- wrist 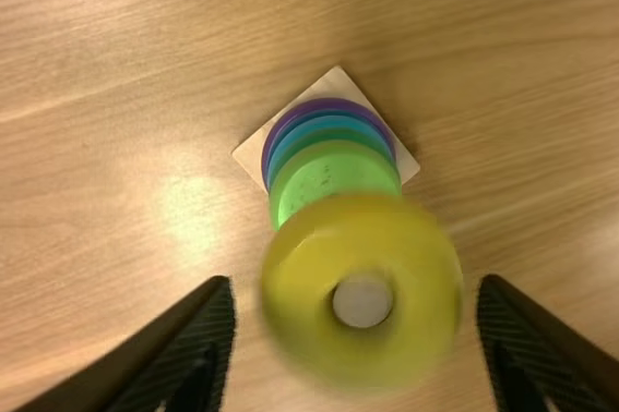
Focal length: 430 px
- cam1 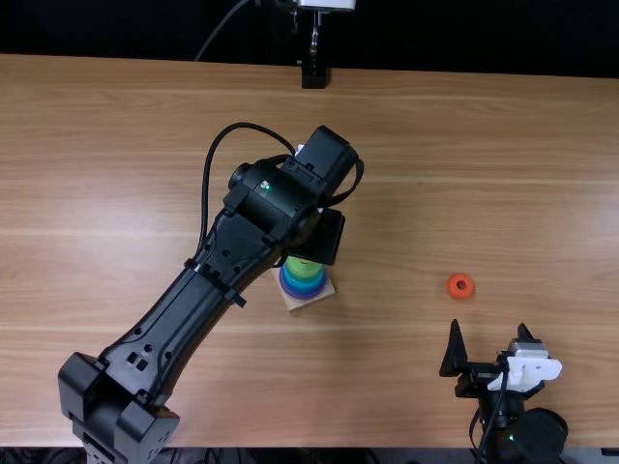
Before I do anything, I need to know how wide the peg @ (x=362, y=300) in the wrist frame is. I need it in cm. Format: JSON {"estimate_cm": 1.4}
